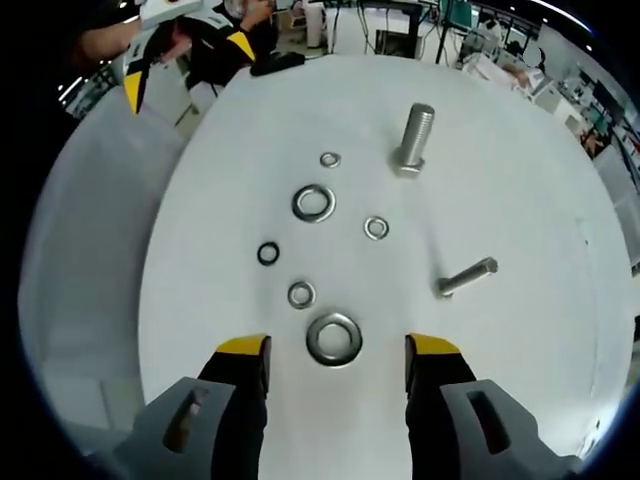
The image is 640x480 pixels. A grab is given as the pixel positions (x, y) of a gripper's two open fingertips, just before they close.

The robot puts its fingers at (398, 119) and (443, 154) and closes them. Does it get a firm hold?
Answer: Yes

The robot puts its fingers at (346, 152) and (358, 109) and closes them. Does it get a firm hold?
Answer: No

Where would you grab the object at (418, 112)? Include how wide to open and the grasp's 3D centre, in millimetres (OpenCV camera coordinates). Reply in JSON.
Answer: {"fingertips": [[390, 130], [438, 148]], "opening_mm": 41, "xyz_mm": [70, -85, 144]}

